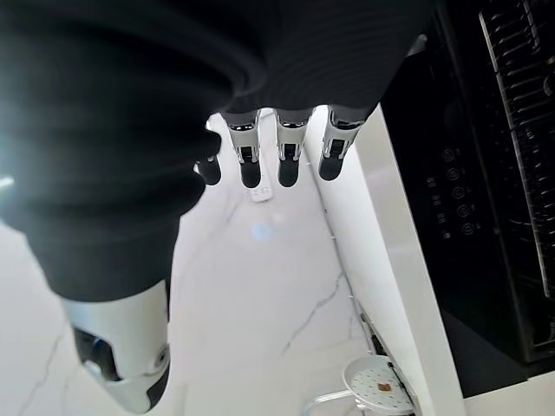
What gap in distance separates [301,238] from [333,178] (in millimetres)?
532

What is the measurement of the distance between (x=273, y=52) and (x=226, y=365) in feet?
2.52

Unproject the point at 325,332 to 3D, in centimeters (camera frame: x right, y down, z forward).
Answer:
(15.5, 27.9, 69.6)

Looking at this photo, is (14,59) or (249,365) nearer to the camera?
(14,59)

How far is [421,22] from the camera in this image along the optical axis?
67mm

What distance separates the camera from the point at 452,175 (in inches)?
15.73

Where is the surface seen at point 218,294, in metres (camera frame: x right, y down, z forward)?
(-0.118, 0.186, 0.708)

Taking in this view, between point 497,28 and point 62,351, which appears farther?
point 62,351

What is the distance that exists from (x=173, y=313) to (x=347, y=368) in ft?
1.47

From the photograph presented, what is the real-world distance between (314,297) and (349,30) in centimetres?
68.8

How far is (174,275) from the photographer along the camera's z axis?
2.328ft

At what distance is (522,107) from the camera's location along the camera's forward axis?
0.38 metres

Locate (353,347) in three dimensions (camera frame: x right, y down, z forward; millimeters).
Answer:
(224, 314, 692)

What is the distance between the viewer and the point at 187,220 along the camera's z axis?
70.5cm

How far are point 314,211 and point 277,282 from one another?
20.7 cm

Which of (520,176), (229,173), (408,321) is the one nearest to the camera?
(408,321)

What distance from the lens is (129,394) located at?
78mm

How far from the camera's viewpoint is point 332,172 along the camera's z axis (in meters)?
0.17

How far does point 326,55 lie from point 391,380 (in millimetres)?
487

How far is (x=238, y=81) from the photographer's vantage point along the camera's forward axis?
0.07 m

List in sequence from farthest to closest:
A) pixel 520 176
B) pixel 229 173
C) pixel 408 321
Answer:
pixel 229 173
pixel 520 176
pixel 408 321

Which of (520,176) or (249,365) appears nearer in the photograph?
(520,176)

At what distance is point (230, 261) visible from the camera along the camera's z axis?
2.318 ft
